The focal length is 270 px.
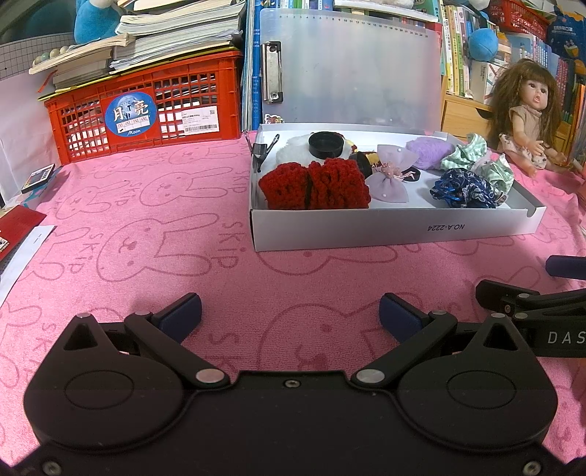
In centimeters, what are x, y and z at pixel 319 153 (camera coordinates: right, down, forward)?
(2.5, -7.2, 24.8)

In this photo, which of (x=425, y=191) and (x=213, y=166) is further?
(x=213, y=166)

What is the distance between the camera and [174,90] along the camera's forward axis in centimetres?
36.3

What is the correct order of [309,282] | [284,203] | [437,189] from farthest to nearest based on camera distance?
[437,189] → [284,203] → [309,282]

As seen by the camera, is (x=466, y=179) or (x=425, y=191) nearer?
(x=466, y=179)

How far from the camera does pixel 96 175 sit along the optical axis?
324 mm

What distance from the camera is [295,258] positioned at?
0.192 meters

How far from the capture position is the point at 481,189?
0.217 meters

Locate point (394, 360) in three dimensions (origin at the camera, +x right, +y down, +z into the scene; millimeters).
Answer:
(28, 35, 65)

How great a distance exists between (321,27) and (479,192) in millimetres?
337

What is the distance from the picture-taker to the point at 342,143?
9.92 inches

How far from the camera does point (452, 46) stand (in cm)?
40.9

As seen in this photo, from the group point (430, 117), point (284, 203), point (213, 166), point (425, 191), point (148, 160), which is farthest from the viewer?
point (430, 117)

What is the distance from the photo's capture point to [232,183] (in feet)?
0.930

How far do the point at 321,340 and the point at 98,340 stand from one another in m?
0.111

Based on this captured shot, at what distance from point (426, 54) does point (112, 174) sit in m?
0.546

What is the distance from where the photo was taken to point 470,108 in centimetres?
42.8

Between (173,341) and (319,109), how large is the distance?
40.9 centimetres

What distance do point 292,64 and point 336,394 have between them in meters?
0.425

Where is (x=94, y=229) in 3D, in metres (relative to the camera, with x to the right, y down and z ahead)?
(-0.194, -0.002, 0.218)

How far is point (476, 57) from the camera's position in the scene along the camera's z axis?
389 mm

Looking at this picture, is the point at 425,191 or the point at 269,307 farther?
the point at 425,191

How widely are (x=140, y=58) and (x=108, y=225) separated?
0.270m
